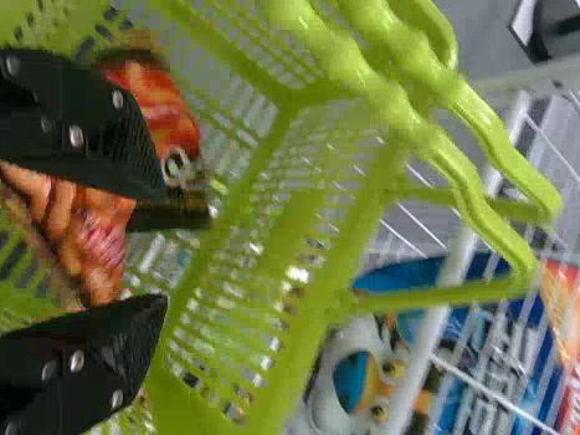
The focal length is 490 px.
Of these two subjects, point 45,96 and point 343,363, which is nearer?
point 45,96

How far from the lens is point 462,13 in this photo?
1.705 metres

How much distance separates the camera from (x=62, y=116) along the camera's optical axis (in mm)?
129

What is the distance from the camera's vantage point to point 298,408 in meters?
0.468

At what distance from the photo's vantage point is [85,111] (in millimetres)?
135

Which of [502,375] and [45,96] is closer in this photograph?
[45,96]

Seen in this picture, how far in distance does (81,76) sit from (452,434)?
1.225 feet

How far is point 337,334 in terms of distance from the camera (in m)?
0.471

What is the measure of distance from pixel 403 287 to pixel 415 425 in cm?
12.9

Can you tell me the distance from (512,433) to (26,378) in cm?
36.7

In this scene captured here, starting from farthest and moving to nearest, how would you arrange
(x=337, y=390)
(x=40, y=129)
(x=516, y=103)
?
(x=337, y=390), (x=516, y=103), (x=40, y=129)

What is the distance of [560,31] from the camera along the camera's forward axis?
77.06 inches

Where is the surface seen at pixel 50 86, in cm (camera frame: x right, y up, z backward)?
(-5.8, 3.2, -12.6)

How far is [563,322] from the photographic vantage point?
0.380 m

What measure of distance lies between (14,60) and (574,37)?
2.414m

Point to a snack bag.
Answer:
[75,230]

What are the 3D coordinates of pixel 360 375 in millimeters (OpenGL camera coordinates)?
(65, -146, -439)

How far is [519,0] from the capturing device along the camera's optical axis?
6.121 ft
